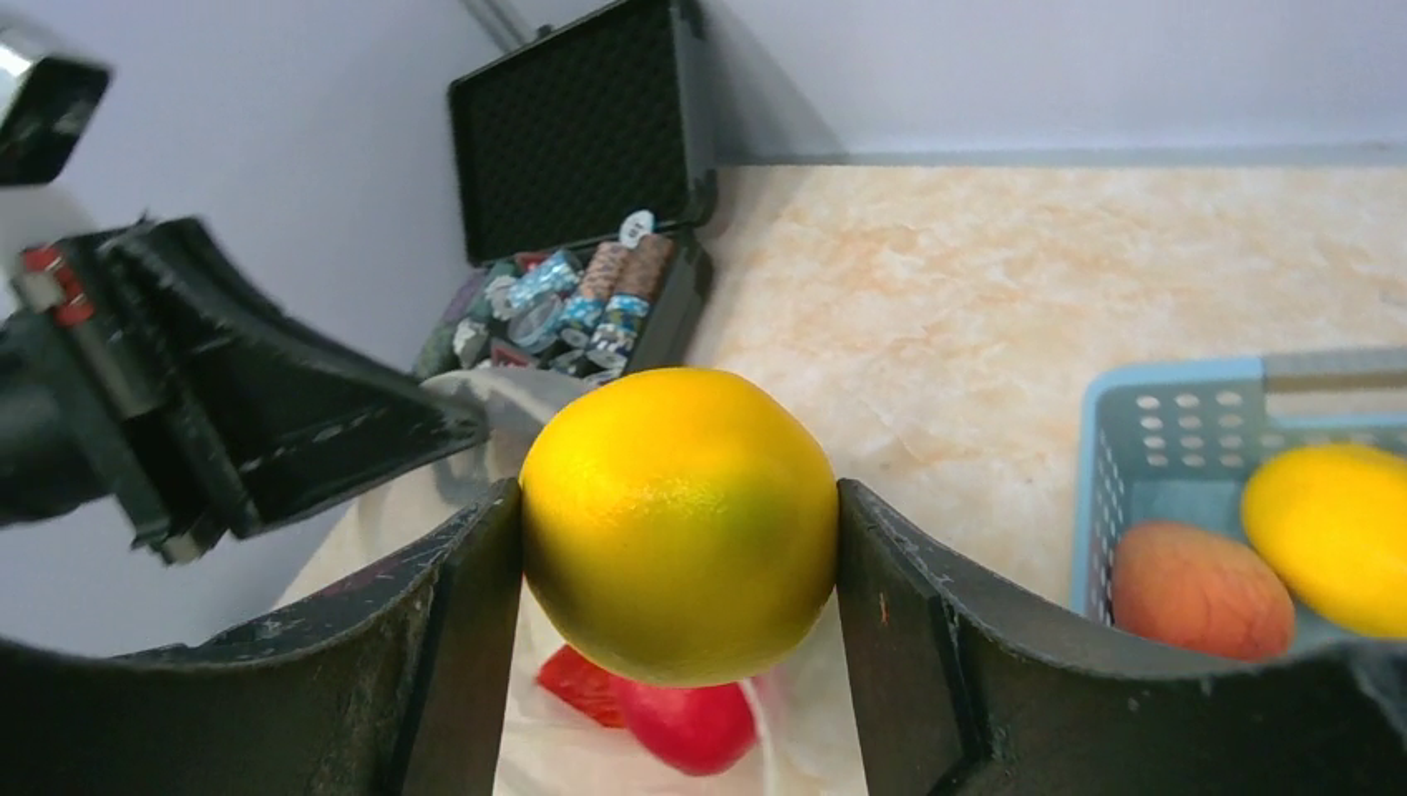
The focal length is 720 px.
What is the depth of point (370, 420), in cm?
24.4
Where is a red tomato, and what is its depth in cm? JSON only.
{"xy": [691, 722], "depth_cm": 27.7}
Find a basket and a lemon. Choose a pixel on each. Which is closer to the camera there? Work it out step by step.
Basket: pixel (1188, 422), depth ~ 31.8 cm
Lemon: pixel (676, 480), depth ~ 12.0 cm
Comparison: 12.0 < 31.8
Closer: lemon
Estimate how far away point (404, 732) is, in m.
0.079
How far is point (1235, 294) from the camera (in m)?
0.396
